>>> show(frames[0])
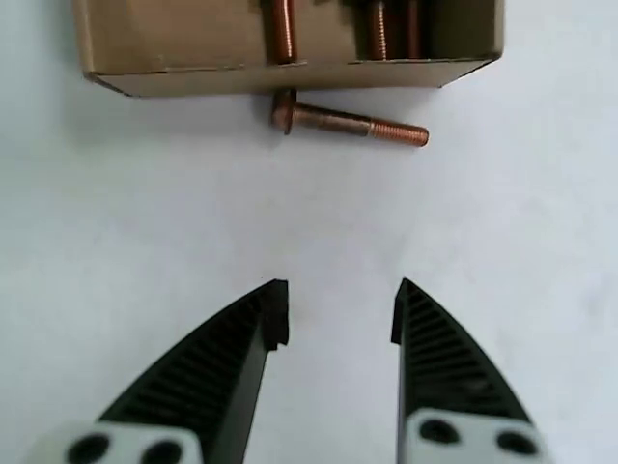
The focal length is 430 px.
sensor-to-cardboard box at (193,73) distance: 16.3cm
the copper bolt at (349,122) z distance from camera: 20.4cm
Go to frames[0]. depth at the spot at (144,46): 20.3cm
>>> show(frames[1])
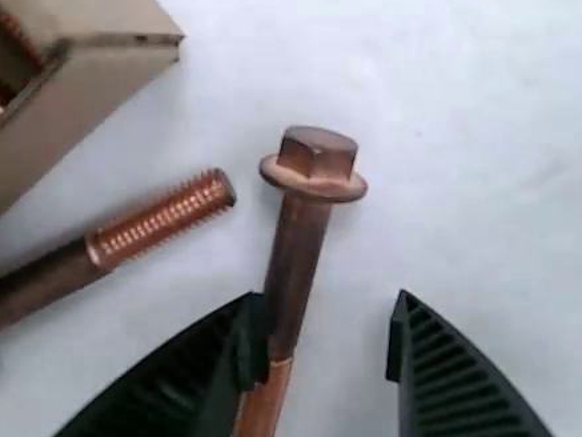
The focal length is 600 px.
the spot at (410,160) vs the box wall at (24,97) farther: The spot at (410,160)
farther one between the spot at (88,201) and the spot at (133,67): The spot at (88,201)
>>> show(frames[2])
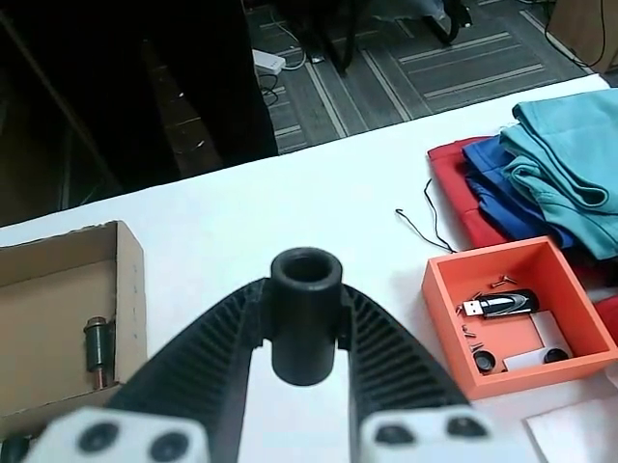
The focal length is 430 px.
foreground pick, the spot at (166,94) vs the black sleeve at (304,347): The black sleeve at (304,347)
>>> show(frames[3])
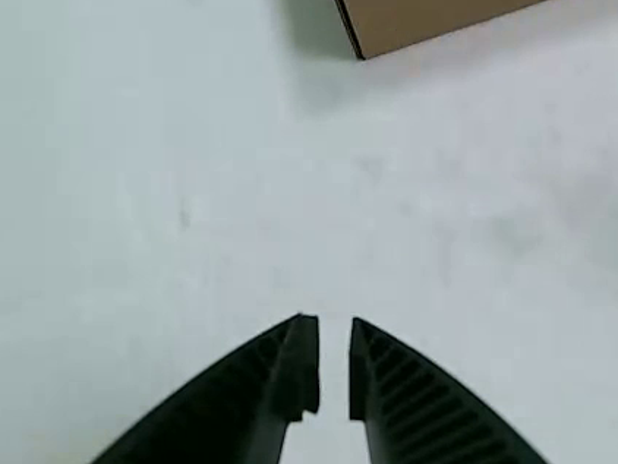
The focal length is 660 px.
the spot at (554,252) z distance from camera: 23.8cm
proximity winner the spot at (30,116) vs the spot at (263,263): The spot at (263,263)
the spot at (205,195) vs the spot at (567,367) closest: The spot at (567,367)
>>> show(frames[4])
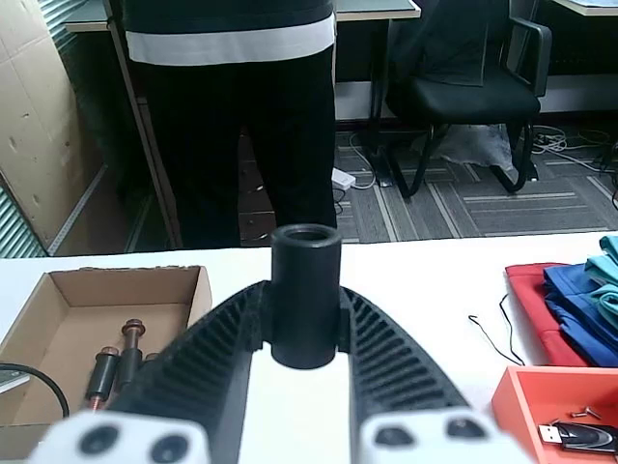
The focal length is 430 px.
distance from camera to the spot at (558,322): 40.1cm
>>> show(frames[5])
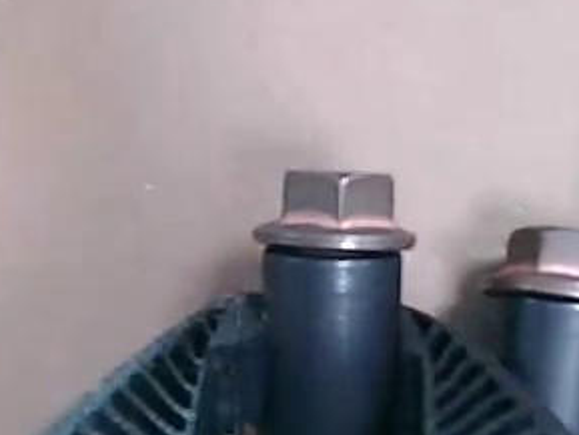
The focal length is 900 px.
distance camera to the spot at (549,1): 14.6cm
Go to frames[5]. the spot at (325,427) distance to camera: 11.8cm
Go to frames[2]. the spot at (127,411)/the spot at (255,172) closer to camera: The spot at (127,411)
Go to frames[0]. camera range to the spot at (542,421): 23.7cm
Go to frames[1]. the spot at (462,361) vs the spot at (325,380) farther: The spot at (325,380)
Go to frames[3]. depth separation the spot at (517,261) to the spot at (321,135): 5.1cm
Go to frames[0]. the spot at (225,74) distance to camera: 16.8cm
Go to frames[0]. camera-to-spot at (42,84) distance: 20.5cm
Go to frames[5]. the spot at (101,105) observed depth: 15.9cm
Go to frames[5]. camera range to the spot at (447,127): 14.4cm
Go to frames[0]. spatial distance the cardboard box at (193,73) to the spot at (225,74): 1.2cm
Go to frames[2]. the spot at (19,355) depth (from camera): 38.4cm
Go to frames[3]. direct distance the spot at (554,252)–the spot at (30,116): 26.6cm
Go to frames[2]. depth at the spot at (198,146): 134.3cm
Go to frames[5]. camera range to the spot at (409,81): 14.8cm
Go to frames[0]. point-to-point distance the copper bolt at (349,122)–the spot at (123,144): 10.8cm
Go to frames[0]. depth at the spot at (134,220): 21.3cm
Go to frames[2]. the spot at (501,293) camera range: 36.2cm
